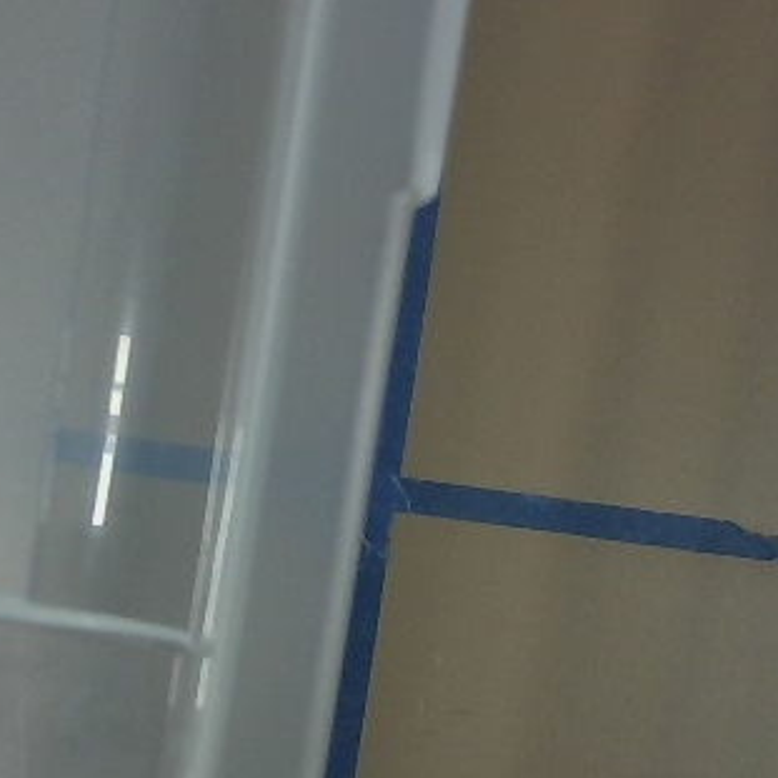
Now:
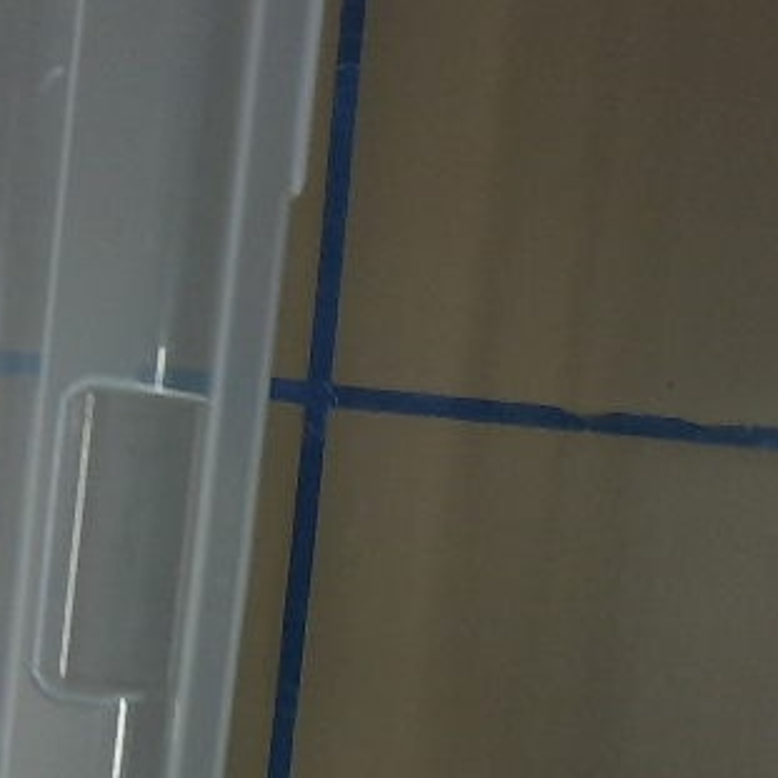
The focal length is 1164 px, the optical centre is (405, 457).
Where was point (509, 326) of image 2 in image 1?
[672, 400]
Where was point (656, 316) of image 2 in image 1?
out of view
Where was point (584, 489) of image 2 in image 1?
[765, 642]
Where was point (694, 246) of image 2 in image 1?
out of view
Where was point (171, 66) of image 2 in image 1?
out of view
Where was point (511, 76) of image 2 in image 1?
[701, 26]
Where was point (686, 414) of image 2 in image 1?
out of view
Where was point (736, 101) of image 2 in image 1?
out of view
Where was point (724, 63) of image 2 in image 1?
out of view
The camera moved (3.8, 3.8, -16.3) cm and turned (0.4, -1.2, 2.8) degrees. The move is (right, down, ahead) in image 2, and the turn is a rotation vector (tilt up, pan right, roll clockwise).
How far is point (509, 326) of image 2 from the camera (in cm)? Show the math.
Same point in image 1: (672, 400)
Lens distortion: small
Corrected for the turn = (672, 400) rotated by (-0.4, 1.2, -2.8) degrees = (695, 394)
Shift in x = 695 − 509 = 186 px
Pixels from centre = 695 − 405 = 290 px
Depth = (focal length × move right − pixels from centre × move ahead) ÷ shift = (1164 × 3.8 − 290 × (-16.3)) ÷ 186 = (4423.2 − (-4727)) ÷ 186 = 9150.2 ÷ 186 = 49.2 cm
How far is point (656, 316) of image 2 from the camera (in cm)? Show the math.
Same point in image 1: out of view, so can't triangulate
Estimated depth ≈ 49.3 cm
